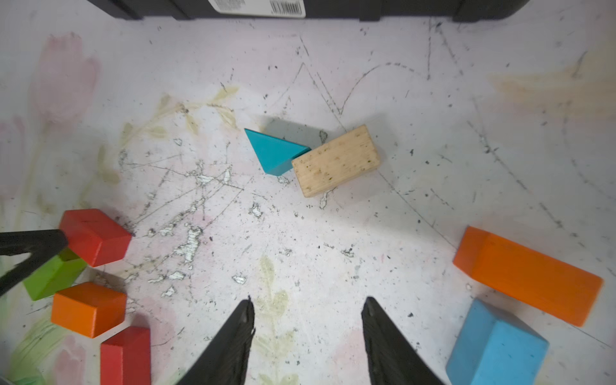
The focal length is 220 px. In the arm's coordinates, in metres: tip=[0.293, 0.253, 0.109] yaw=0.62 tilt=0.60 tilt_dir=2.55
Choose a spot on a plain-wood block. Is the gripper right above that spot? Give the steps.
Plain-wood block: at (337, 160)
Spot straight below the gripper: (331, 263)
Gap right in the image ~ 0.008 m
Gap up in the image ~ 0.075 m
Image right, in the arm's axes = (cos(yaw), sin(yaw)) = (cos(0.62), sin(0.62)) = (0.814, 0.581)
Image up, in the arm's axes = (-sin(yaw), cos(yaw)) = (-0.581, 0.814)
Move = gap right * image right + gap up * image up = 0.008 * (0.814, 0.581) + 0.075 * (-0.581, 0.814) = (-0.037, 0.066) m
Target = tip + move = (0.293, 0.253) + (-0.037, 0.066) = (0.256, 0.319) m
Length of the move = sqrt((-0.037)**2 + 0.066**2) = 0.076 m
Lined up (within 0.02 m)? 0.076 >= 0.02, so no
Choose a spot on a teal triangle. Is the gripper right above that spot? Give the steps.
Teal triangle: at (274, 152)
Spot straight below the gripper: (331, 263)
Gap right in the image ~ -0.040 m
Gap up in the image ~ 0.083 m
Image right, in the arm's axes = (cos(yaw), sin(yaw)) = (cos(0.62), sin(0.62)) = (0.814, 0.581)
Image up, in the arm's axes = (-sin(yaw), cos(yaw)) = (-0.581, 0.814)
Move = gap right * image right + gap up * image up = -0.040 * (0.814, 0.581) + 0.083 * (-0.581, 0.814) = (-0.081, 0.044) m
Target = tip + move = (0.293, 0.253) + (-0.081, 0.044) = (0.212, 0.297) m
Length of the move = sqrt((-0.081)**2 + 0.044**2) = 0.092 m
Lined up (within 0.02 m)? 0.092 >= 0.02, so no
